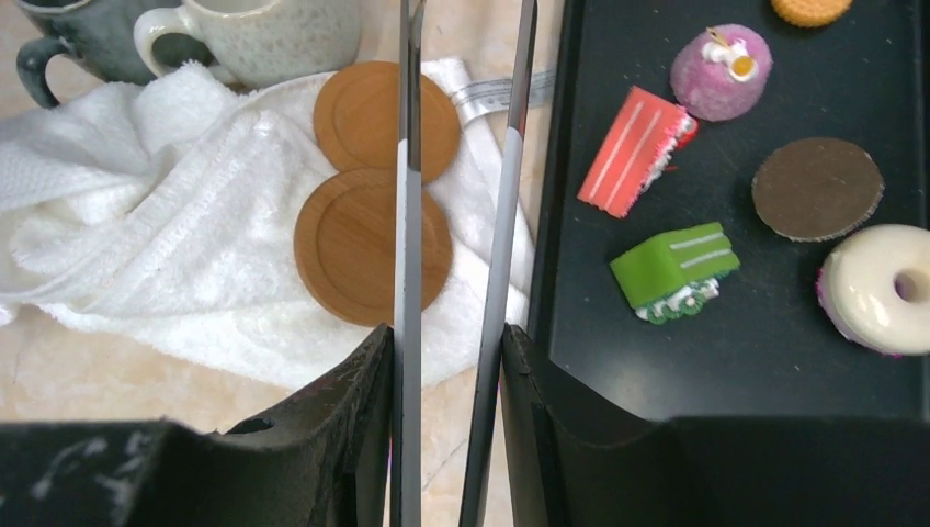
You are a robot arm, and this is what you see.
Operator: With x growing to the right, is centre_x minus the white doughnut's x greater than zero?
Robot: no
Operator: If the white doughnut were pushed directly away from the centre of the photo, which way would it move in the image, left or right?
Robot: right
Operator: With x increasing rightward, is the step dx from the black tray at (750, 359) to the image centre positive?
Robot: no
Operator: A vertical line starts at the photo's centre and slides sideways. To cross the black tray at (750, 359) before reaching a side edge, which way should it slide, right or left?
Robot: right
